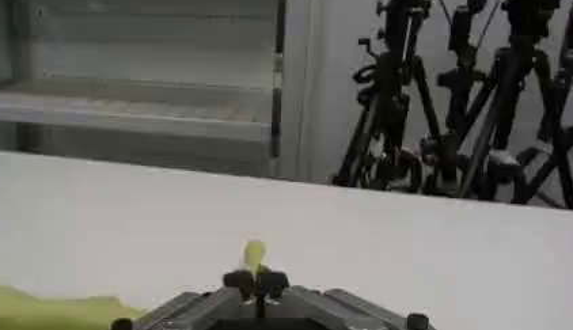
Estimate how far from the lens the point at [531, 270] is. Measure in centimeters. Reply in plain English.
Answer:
The point at [531, 270] sits 40.5 centimeters from the camera.
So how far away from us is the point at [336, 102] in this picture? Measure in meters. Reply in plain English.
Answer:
The depth of the point at [336, 102] is 1.502 meters.
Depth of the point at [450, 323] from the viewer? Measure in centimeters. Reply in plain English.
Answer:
Along the camera's viewing axis, the point at [450, 323] is 33.1 centimeters out.
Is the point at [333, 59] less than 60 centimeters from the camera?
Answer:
no
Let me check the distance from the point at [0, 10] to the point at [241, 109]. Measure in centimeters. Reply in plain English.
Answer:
The segment joining the point at [0, 10] and the point at [241, 109] has a length of 85.6 centimeters.
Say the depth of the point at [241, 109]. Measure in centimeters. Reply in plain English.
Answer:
The point at [241, 109] lies at roughly 116.4 centimeters from the camera.
